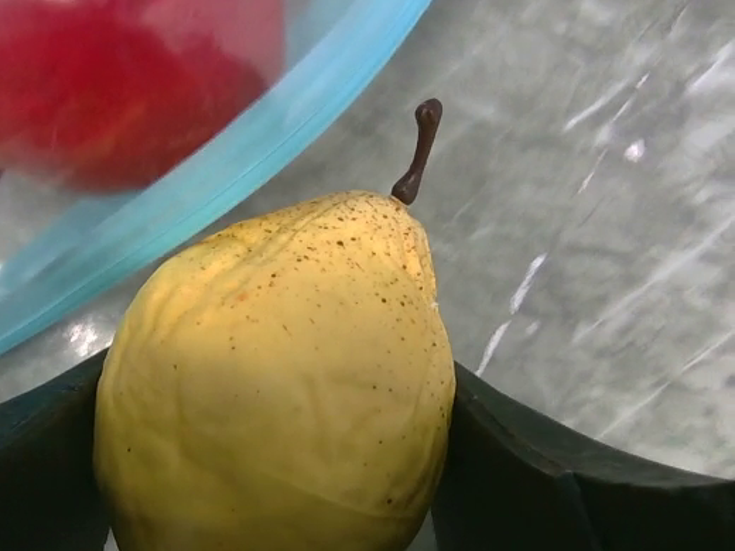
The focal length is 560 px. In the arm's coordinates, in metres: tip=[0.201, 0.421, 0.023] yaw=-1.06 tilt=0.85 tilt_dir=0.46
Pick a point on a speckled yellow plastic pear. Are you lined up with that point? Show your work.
Speckled yellow plastic pear: pixel (276, 362)
Going straight down, the gripper lands at: (273, 357)
Error right in the image ≈ 0.001 m
Error up in the image ≈ 0.008 m
Image right, in the arm's axes = (cos(yaw), sin(yaw)) = (cos(-1.06), sin(-1.06)) = (0.489, -0.872)
Image up, in the arm's axes = (-sin(yaw), cos(yaw)) = (0.872, 0.489)
Move = error right × image right + error up × image up = 0.001 × (0.489, -0.872) + 0.008 × (0.872, 0.489) = (0.007, 0.003) m
Goal = tip + move = (0.201, 0.421) + (0.007, 0.003) = (0.208, 0.424) m
Distance to move = √(0.007² + 0.003²) = 0.008 m
Lined up (within 0.02 m)? 0.008 < 0.02, so yes
